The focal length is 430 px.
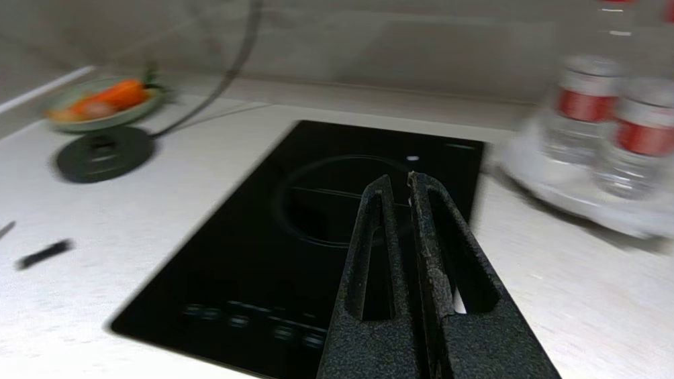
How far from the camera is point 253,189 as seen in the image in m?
0.56

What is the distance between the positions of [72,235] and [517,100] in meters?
0.61

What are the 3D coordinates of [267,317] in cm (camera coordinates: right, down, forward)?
(-6.2, 11.6, 39.3)

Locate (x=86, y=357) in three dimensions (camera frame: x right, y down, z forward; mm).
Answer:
(-215, 145, 383)

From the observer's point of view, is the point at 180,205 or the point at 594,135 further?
the point at 180,205

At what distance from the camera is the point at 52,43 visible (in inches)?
31.26

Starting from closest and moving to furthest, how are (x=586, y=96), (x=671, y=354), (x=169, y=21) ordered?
1. (x=671, y=354)
2. (x=586, y=96)
3. (x=169, y=21)

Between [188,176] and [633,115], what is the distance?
1.744 feet

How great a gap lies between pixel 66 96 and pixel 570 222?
32.68 inches

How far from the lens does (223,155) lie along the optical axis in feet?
2.08

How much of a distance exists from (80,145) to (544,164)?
0.64m

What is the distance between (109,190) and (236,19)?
1.092 feet

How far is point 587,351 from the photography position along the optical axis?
337mm

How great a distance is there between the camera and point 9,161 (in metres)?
0.67

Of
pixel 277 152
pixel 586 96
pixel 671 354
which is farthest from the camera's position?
pixel 277 152

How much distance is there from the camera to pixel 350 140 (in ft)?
2.09

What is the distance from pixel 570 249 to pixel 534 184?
83mm

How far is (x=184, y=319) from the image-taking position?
401 millimetres

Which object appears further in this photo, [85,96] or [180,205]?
[85,96]

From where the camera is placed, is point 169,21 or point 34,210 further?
point 169,21

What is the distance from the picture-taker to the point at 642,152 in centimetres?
40.9

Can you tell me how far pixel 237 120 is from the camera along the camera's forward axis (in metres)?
0.72

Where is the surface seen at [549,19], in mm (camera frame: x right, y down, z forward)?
(276, -222, 543)
